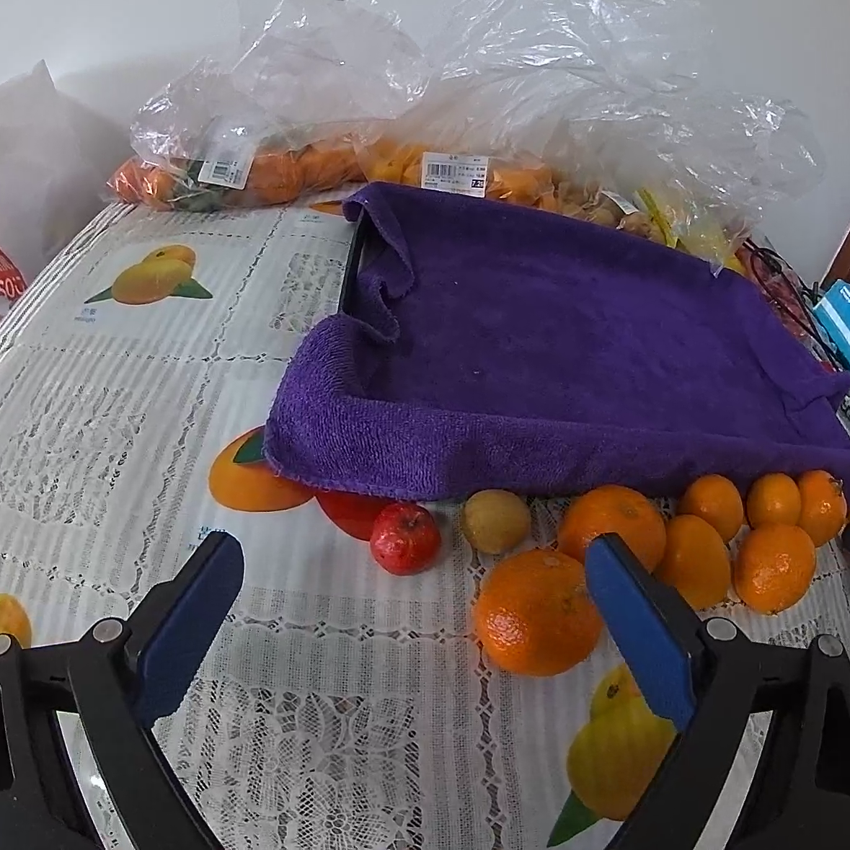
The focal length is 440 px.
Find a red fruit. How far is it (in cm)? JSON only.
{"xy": [406, 537], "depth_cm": 13.9}
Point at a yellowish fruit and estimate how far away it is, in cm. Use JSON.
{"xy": [494, 520], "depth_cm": 14.7}
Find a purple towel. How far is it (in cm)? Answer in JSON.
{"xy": [568, 360], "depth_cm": 23.0}
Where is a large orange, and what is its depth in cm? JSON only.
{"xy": [536, 611], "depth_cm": 11.5}
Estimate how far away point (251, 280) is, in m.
0.241
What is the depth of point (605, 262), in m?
0.304
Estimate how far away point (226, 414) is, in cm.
17.9
